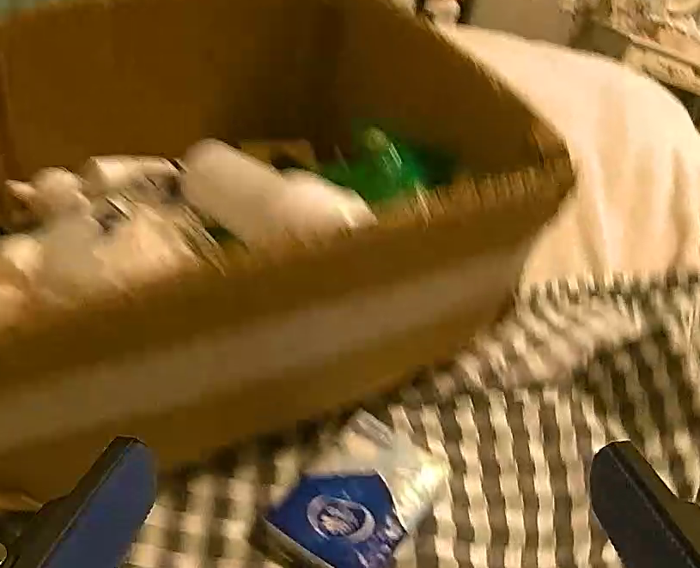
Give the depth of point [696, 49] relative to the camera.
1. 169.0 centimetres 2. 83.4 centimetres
1
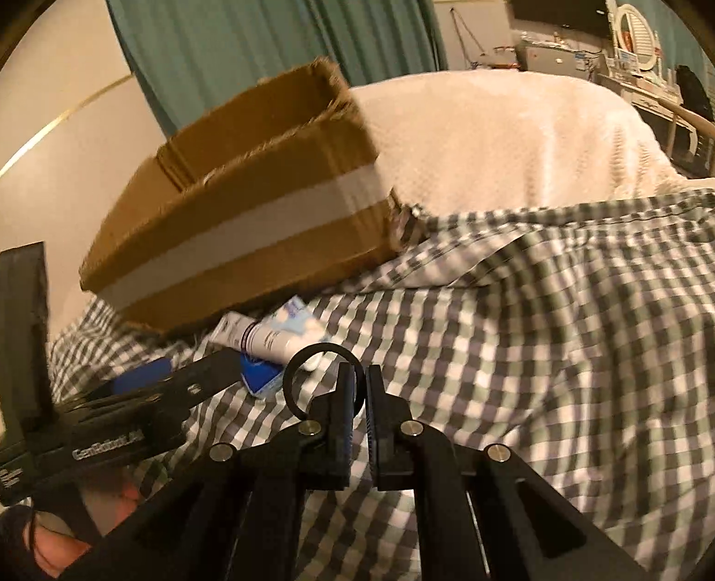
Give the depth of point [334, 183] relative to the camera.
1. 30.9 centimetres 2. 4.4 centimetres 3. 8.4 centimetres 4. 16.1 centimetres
4
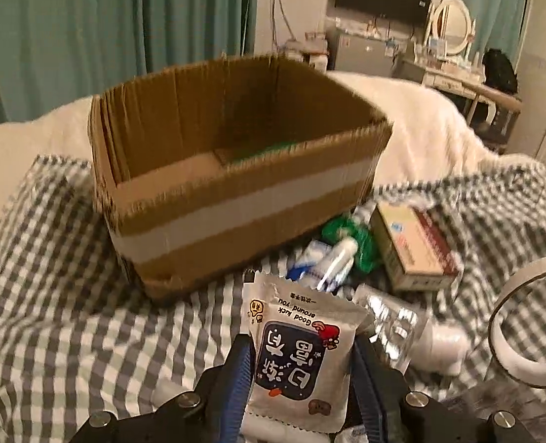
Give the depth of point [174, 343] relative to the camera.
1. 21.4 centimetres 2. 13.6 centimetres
1
